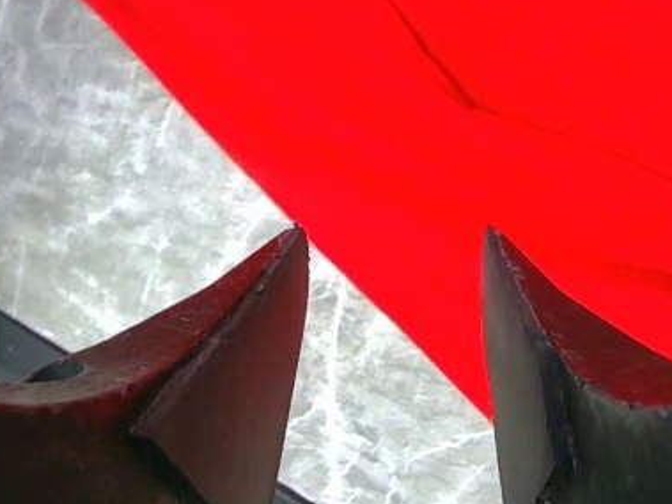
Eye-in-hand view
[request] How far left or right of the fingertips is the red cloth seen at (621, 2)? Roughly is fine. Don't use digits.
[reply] Right: eight centimetres.
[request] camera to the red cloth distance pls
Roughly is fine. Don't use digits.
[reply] Twenty-five centimetres.
